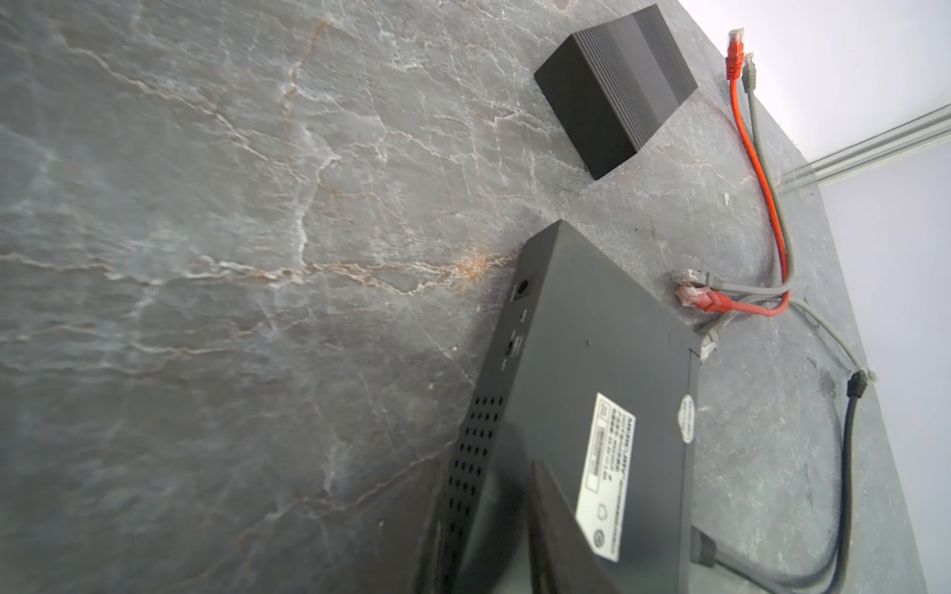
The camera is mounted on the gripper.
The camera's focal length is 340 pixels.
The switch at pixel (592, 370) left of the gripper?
No
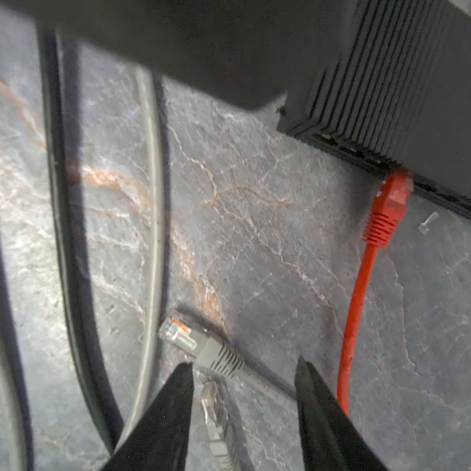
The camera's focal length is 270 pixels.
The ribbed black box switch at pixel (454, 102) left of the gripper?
No
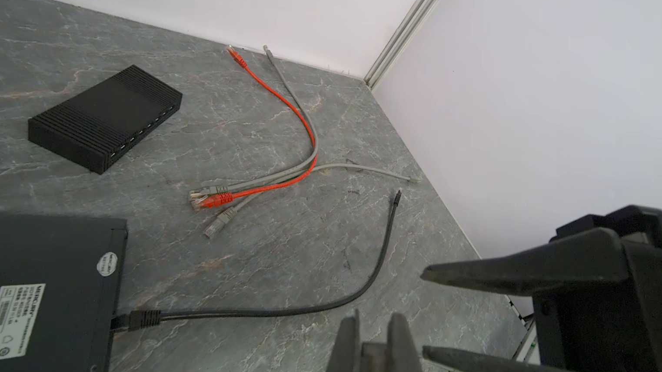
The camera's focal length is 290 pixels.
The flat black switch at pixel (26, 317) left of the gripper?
Yes
